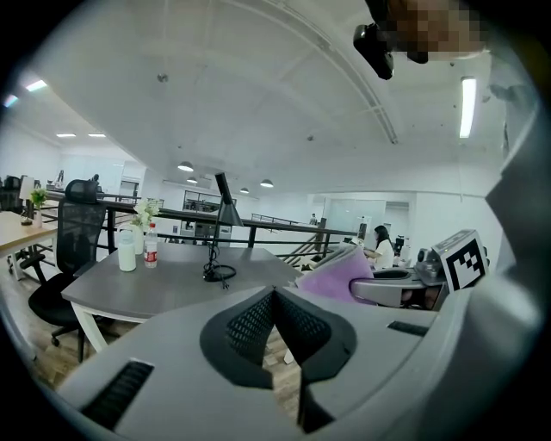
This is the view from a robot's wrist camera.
Can you tell me whether the spot at pixel (275, 259) or the white ceiling seen at (259, 104) is closer to the camera? Answer: The spot at pixel (275, 259)
I want to know how far the white ceiling seen at (259, 104) is from the spot at pixel (261, 123). Answer: Approximately 0.61 m
Work out how far the spot at pixel (261, 123) is from the camera's viewpoint. Answer: Approximately 2.92 m
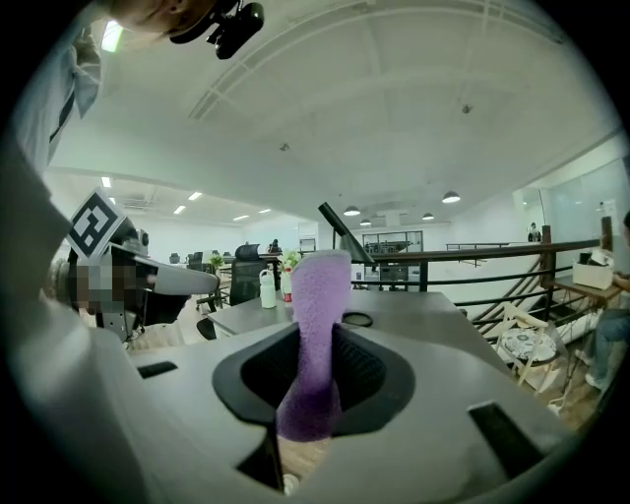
Can you tell me whether the spot at pixel (346, 123) or the cloth seen at (317, 336) is closer to the camera? Answer: The cloth seen at (317, 336)
I want to know how far the cloth seen at (317, 336) is from the spot at pixel (379, 175). Answer: Approximately 4.81 m
Work out how far the spot at pixel (213, 188) is from the camera's viewpoint. Answer: Approximately 2.27 m
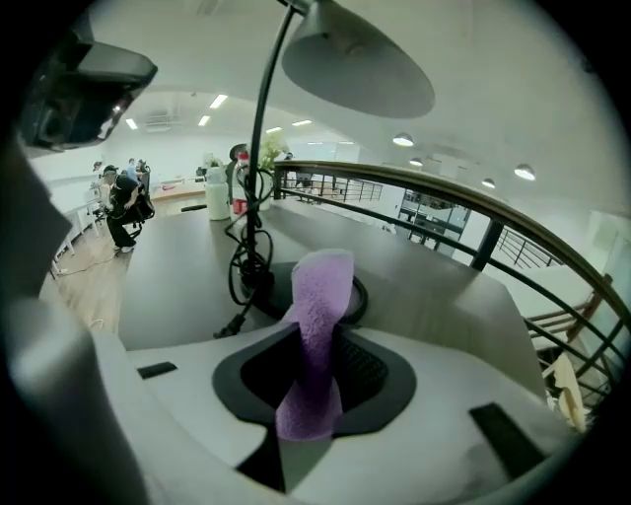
Can you tell me whether the spot at pixel (328, 247) or the spot at pixel (362, 267) is closer to the camera? Answer: The spot at pixel (362, 267)
I want to know how far the spot at pixel (221, 208) is from the spot at pixel (362, 267). Answer: Approximately 0.50 m
Work out how far the spot at pixel (225, 220) is from the camera's viewpoint. Answer: Approximately 0.48 m
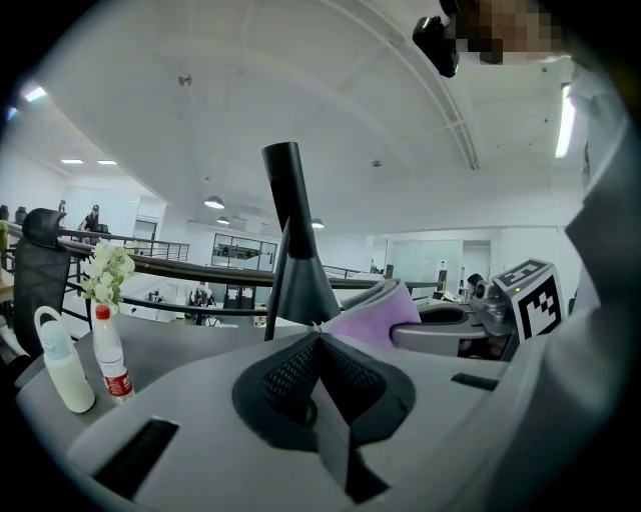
Can you tell me whether the spot at pixel (326, 187) or the cloth seen at (377, 314) is closer to the camera? Answer: The cloth seen at (377, 314)
I want to know how far the spot at pixel (198, 212) is from the cloth seen at (377, 314). Answer: Approximately 6.77 m
Work out how far the spot at pixel (328, 252) is from the camera's viewpoint. Answer: Approximately 5.85 m
